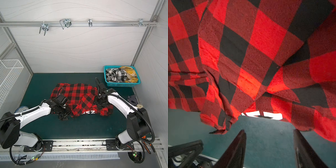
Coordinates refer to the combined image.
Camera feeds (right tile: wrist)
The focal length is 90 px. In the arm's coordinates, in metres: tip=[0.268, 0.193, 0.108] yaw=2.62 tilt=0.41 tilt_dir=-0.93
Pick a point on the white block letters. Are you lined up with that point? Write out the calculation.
White block letters: at (274, 115)
Going straight down, the gripper lands at: (281, 99)
Error right in the image ≈ -0.010 m
Error up in the image ≈ -0.029 m
Image right, in the arm's axes = (cos(yaw), sin(yaw)) = (cos(2.62), sin(2.62)) = (-0.867, 0.498)
Image up, in the arm's axes = (-sin(yaw), cos(yaw)) = (-0.498, -0.867)
Move = error right × image right + error up × image up = -0.010 × (-0.867, 0.498) + (-0.029) × (-0.498, -0.867) = (0.023, 0.020) m
Target = tip + move = (0.268, 0.193) + (0.023, 0.020) = (0.291, 0.213) m
Length of the move = √(0.023² + 0.020²) = 0.030 m
Lined up (within 0.02 m)? 0.030 ≥ 0.02, so no
